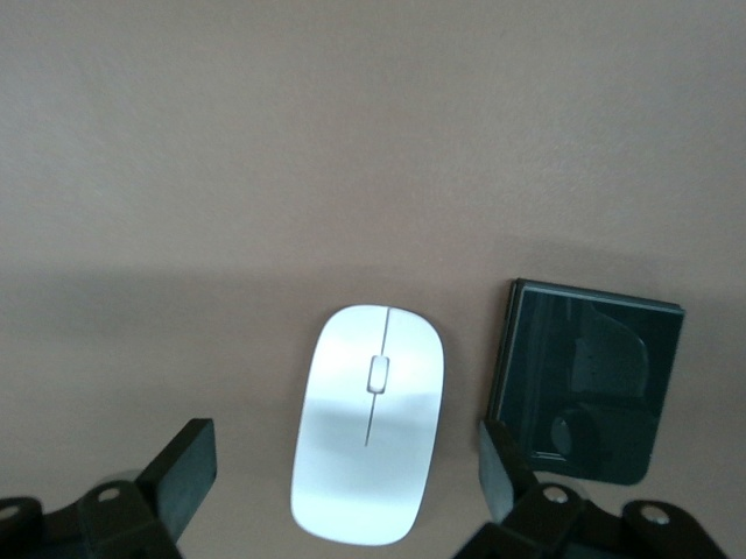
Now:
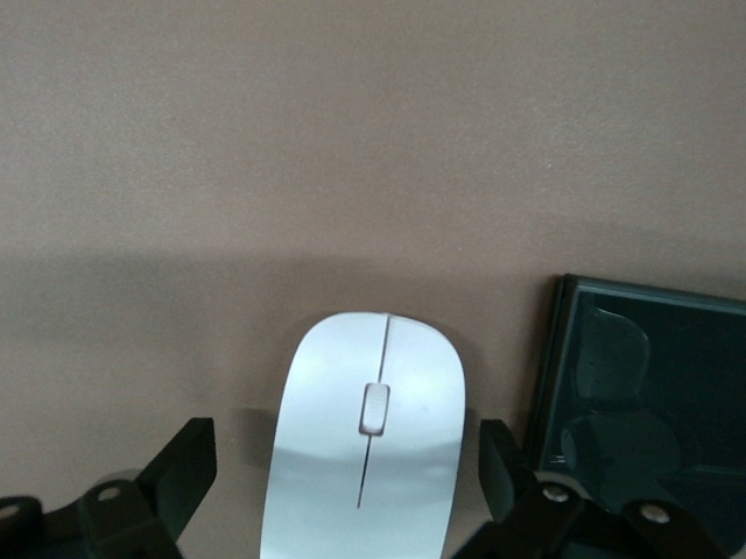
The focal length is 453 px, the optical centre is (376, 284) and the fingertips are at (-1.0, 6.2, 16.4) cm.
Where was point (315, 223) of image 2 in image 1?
[333, 239]
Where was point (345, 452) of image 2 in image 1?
[356, 406]
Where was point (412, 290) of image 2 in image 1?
[405, 289]
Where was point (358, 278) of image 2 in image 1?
[365, 280]
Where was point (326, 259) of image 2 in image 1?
[342, 266]
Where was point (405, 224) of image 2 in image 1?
[400, 240]
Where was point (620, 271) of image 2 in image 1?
[557, 277]
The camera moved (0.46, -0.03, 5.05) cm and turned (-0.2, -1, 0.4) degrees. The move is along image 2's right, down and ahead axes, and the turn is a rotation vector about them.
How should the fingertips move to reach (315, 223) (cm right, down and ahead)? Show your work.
In image 1: (333, 239)
Lens distortion: small
Without the rotation = (333, 239) rotated by (0.2, 1, -0.4) degrees = (341, 238)
Parallax in x = 341 - 315 = 26 px
Pixels from centre = 341 - 376 = -35 px
Depth = (focal length · move right - pixels from centre · move ahead) / parallax = (453 · 0.46 - (-35) · 5.05) / 26 = (208.38 - (-176.75)) / 26 = 385.13 / 26 = 14.8 cm
Right of the camera = (x - centre x) · depth / focal length = (315 - 376) · 14.8 / 453 = -2.0 cm
Down from the camera = (y - centre y) · depth / focal length = (223 - 284) · 14.8 / 453 = -2.0 cm
From the fingertips = (right, down, depth) - fingertips = (-2.0, -2.0, 14.8) - (-1.0, 6.2, 16.4) = (-1.0, -8.2, -1.6) cm
Is that point where the fingertips would close? no
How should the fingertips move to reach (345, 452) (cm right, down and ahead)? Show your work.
In image 1: (356, 406)
Lens distortion: small
Without the rotation = (356, 406) rotated by (0.2, 1, -0.4) degrees = (365, 404)
Parallax in y = 404 - 452 = -48 px
Pixels from centre = 404 - 284 = 120 px
Depth = (focal length · move down - pixels from centre · move ahead) / parallax = (453 · (-0.03) - 120 · 5.05) / (-48) = (-13.59 - 606) / (-48) = -619.59 / (-48) = 12.9 cm
Right of the camera = (x - centre x) · depth / focal length = (345 - 376) · 12.9 / 453 = -0.9 cm
Down from the camera = (y - centre y) · depth / focal length = (452 - 284) · 12.9 / 453 = 4.8 cm
From the fingertips = (right, down, depth) - fingertips = (-0.9, 4.8, 12.9) - (-1.0, 6.2, 16.4) = (0.1, -1.4, -3.5) cm
Is that point where the fingertips would close? maybe
